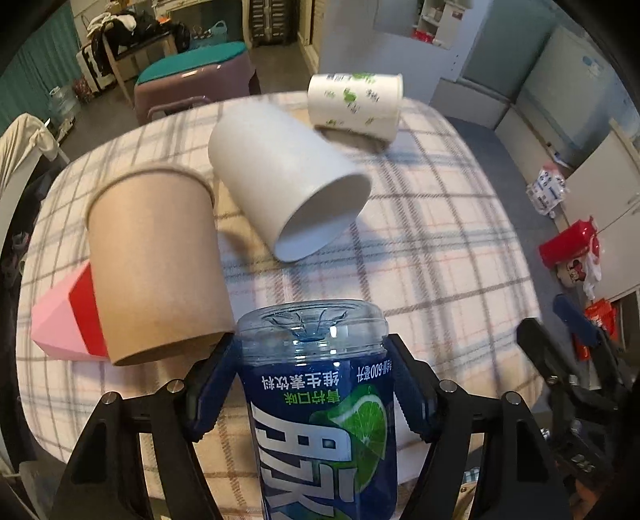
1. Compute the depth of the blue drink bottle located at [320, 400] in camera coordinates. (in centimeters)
It's 7.6 centimeters away.
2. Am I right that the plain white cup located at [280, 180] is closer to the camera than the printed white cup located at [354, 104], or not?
Yes.
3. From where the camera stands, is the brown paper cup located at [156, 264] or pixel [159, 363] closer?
Should be the brown paper cup located at [156, 264].
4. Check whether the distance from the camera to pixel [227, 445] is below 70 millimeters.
No.
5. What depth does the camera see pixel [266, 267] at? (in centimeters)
16.6 centimeters.
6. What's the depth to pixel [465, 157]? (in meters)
That's 0.219 meters.
